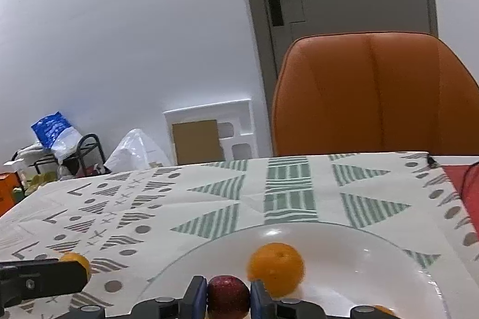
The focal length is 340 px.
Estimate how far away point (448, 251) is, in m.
0.249
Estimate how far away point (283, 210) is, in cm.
35.9
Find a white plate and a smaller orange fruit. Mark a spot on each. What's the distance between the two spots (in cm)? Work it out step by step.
White plate: pixel (352, 267), depth ≈ 24.3 cm
Smaller orange fruit: pixel (275, 263), depth ≈ 24.2 cm
Gap across the image ≈ 5.9 cm
Depth gap = 24.3 - 24.2 = 0.1 cm
Total distance = √(gap across the image² + depth gap²) = √(5.9² + 0.1²) = 5.9 cm
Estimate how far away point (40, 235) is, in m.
0.415
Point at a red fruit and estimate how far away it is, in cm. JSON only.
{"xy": [227, 294], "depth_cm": 12.4}
